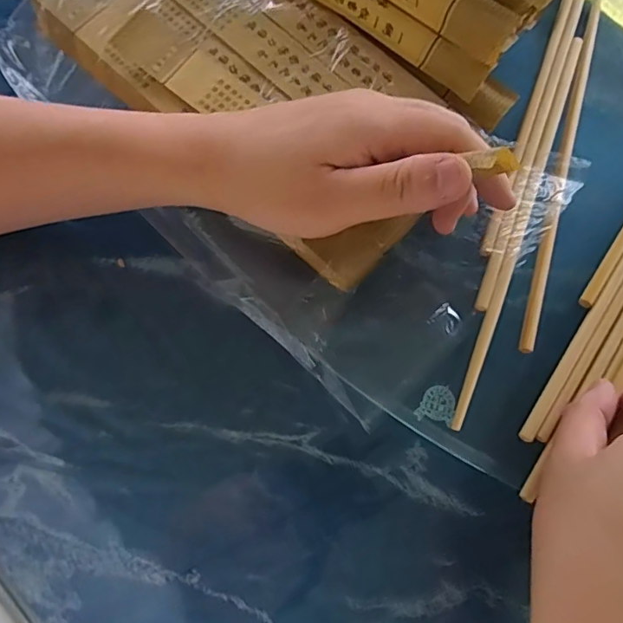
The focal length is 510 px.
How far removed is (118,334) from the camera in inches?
13.16

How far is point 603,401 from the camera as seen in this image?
0.24 m

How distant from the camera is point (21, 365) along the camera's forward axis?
0.33 metres

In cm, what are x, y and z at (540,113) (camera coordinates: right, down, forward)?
(14.2, -12.2, 31.3)

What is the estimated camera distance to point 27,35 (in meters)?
0.34

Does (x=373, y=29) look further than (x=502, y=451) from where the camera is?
Yes

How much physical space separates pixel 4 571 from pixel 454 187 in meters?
0.32

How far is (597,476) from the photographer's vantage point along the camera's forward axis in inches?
7.77

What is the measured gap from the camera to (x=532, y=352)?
0.892ft

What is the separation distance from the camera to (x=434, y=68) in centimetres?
30.2

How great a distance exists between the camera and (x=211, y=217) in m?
0.30

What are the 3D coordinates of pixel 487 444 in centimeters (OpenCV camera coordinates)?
(9.5, 7.1, 26.6)

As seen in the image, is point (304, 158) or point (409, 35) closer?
point (304, 158)

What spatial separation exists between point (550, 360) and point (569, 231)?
0.08m

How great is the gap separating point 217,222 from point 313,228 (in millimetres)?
83

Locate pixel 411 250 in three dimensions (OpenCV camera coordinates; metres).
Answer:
(0.064, -0.038, 0.324)

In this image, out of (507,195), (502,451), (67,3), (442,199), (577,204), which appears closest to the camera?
(442,199)

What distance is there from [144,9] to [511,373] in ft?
0.99

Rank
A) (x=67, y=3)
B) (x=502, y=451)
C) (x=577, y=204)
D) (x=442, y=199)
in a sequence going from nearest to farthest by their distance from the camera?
(x=442, y=199), (x=502, y=451), (x=577, y=204), (x=67, y=3)

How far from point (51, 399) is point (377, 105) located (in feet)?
0.84

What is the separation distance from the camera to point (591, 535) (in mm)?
187

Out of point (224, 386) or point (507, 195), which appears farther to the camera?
point (224, 386)

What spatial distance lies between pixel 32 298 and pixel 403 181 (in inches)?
10.03
